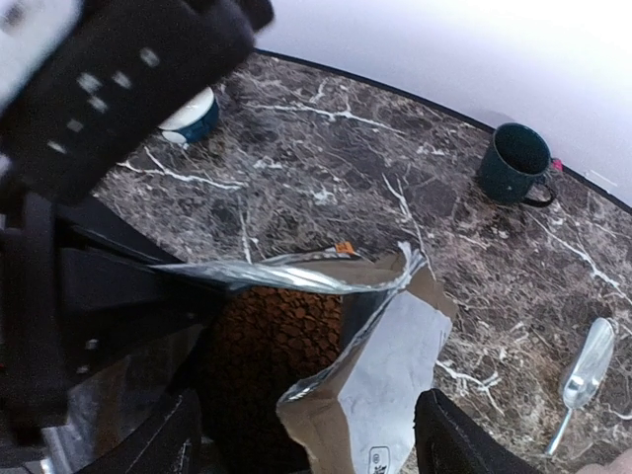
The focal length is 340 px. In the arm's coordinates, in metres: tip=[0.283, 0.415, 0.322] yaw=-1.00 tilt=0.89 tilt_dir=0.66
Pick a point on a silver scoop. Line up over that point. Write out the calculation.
Silver scoop: at (583, 379)
Going straight down, the gripper lands at: (337, 391)
Error right in the image ≈ 0.307 m
Error up in the image ≈ -0.026 m, after correcting for the viewing angle (in raw pixels, the point is above the landing spot)
Image right, in the arm's axes = (cos(yaw), sin(yaw)) = (cos(-1.00), sin(-1.00)) = (0.540, -0.841)
Image up, in the arm's axes = (-sin(yaw), cos(yaw)) = (0.841, 0.540)
Move = error right * image right + error up * image up = 0.307 * (0.540, -0.841) + (-0.026) * (0.841, 0.540) = (0.144, -0.272) m
Target = tip + move = (0.283, 0.415) + (0.144, -0.272) = (0.427, 0.143) m
Distance to move = sqrt(0.144^2 + (-0.272)^2) = 0.308 m
Lined up already (within 0.02 m)? 0.308 >= 0.02, so no
